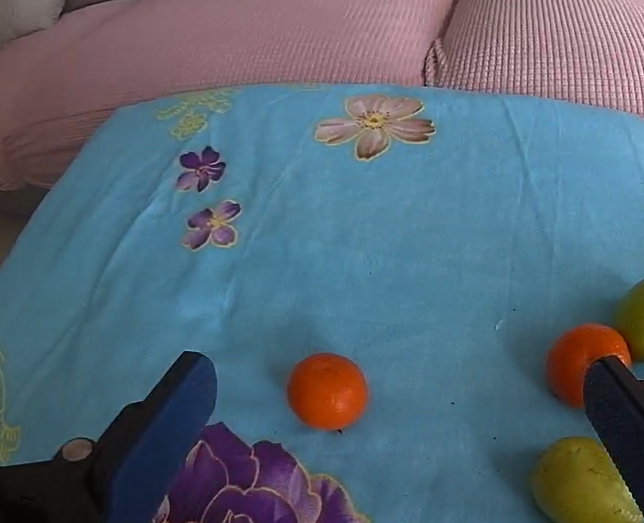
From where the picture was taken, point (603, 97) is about 31.3 centimetres away.
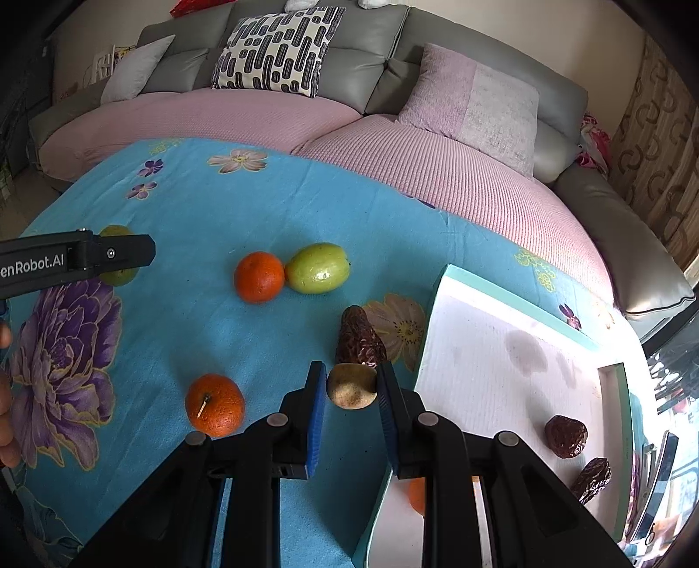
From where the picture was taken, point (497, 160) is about 55.7 centimetres away.
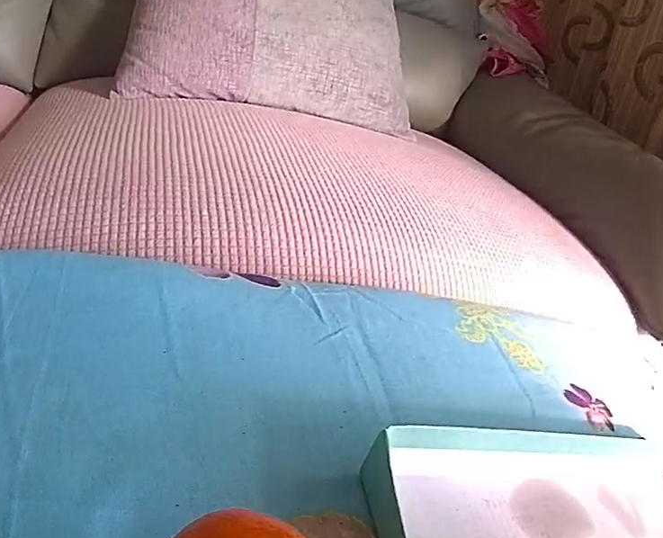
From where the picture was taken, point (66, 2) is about 75.6 centimetres away.
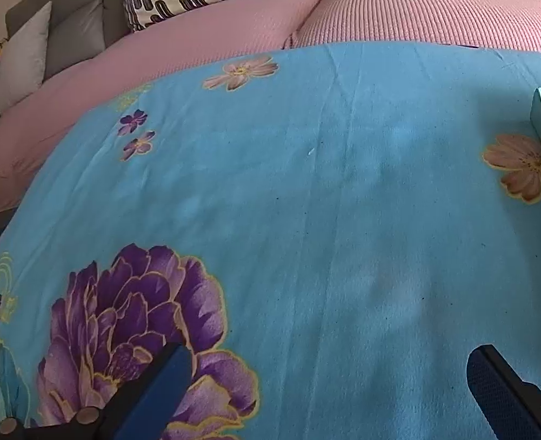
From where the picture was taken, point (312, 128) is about 25.4 centimetres away.
